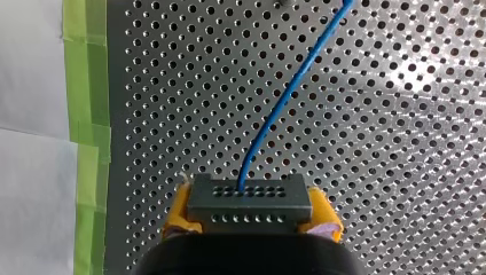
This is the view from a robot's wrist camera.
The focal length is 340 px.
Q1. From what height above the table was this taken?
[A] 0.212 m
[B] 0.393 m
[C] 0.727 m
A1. B

